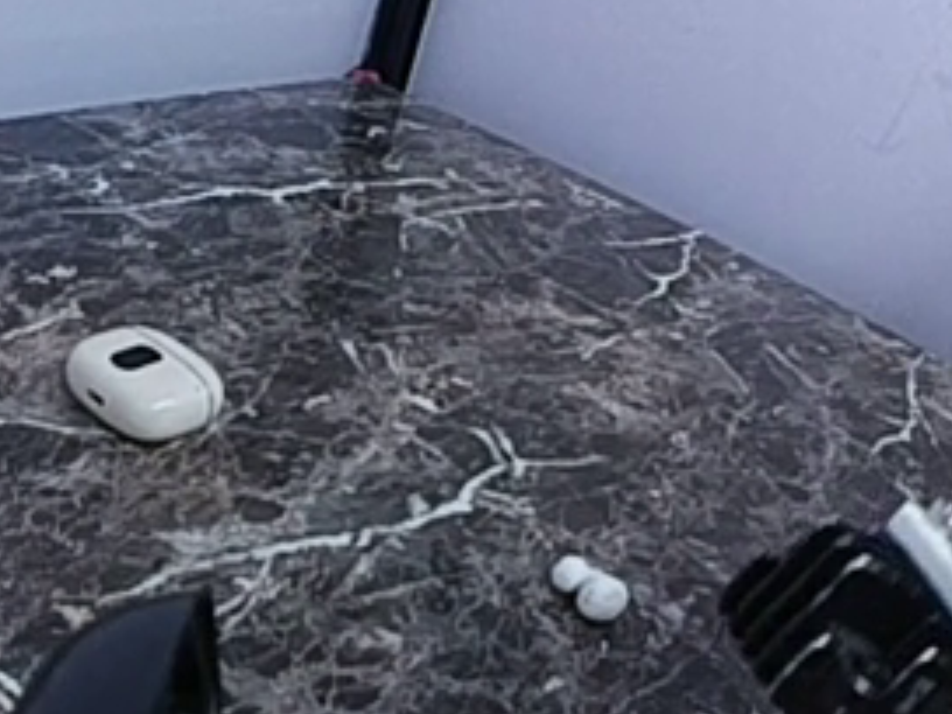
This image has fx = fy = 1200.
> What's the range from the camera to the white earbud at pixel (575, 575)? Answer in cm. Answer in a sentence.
In this image, the depth of the white earbud at pixel (575, 575) is roughly 39.2 cm.
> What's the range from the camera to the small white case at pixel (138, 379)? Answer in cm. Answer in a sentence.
In this image, the depth of the small white case at pixel (138, 379) is roughly 40.3 cm.
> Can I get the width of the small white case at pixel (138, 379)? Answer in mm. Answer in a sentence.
To grasp the small white case at pixel (138, 379), the gripper must open about 50 mm.
